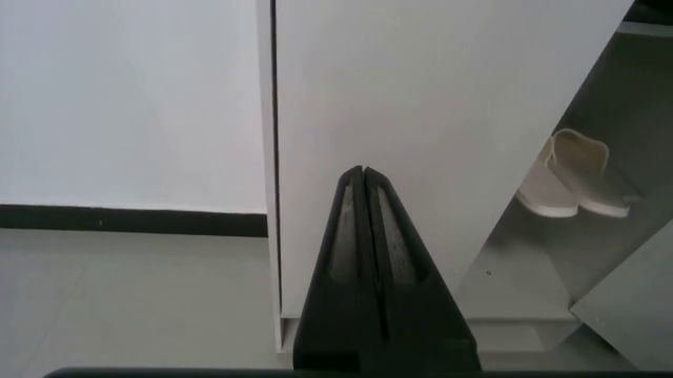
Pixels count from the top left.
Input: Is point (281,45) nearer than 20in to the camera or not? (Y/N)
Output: Y
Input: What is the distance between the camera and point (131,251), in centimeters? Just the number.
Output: 80.6
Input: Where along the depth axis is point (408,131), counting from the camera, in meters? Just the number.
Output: 0.315
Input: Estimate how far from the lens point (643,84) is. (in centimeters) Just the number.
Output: 53.3
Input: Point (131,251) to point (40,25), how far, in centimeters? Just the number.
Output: 48.5
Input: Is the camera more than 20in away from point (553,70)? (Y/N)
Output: N
